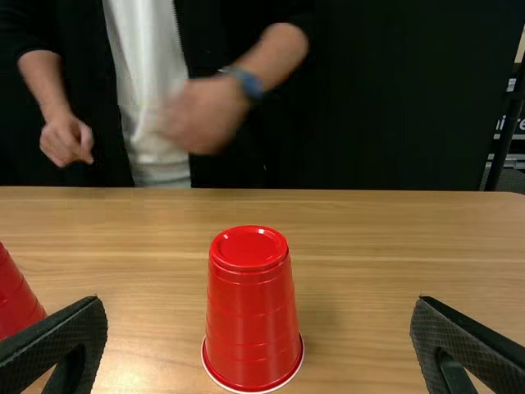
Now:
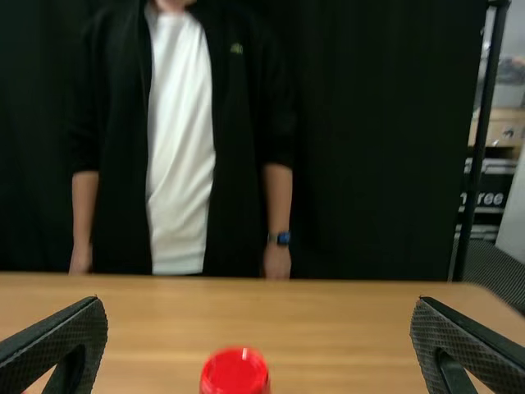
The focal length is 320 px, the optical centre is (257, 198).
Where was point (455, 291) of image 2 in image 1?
[488, 199]
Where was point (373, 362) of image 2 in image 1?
[402, 260]
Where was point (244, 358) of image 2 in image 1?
[261, 232]
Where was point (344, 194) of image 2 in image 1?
[368, 104]
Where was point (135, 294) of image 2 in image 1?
[145, 201]
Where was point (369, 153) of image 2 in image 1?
[400, 56]
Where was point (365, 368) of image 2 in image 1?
[393, 265]
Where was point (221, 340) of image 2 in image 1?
hidden
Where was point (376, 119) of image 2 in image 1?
[411, 12]
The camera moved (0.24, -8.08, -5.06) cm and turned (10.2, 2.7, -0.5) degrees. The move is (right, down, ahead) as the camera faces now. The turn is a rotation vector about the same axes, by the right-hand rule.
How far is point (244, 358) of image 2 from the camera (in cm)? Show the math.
Same point in image 1: (261, 232)
Lens distortion: small
Corrected for the turn = (261, 232) rotated by (-10.2, -2.7, 0.5) degrees = (245, 291)
Disparity in y = 291 − 358 = -67 px
Pixels from centre = 291 − 198 = 93 px
Depth = (focal length × move down − pixels from centre × move ahead) ÷ disparity = (320 × (-8.08) − 93 × (-5.06)) ÷ (-67) = (-2585.6 − (-470.58)) ÷ (-67) = -2115.02 ÷ (-67) = 31.6 cm
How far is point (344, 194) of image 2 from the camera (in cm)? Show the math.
Same point in image 1: (368, 104)
Lens distortion: small
Corrected for the turn = (368, 104) rotated by (-10.2, -2.7, 0.5) degrees = (348, 165)
Disparity in y = 165 − 194 = -29 px
Pixels from centre = 165 − 198 = -33 px
Depth = (focal length × move down − pixels from centre × move ahead) ÷ disparity = (320 × (-8.08) − (-33) × (-5.06)) ÷ (-29) = (-2585.6 − 166.98) ÷ (-29) = -2752.58 ÷ (-29) = 94.9 cm
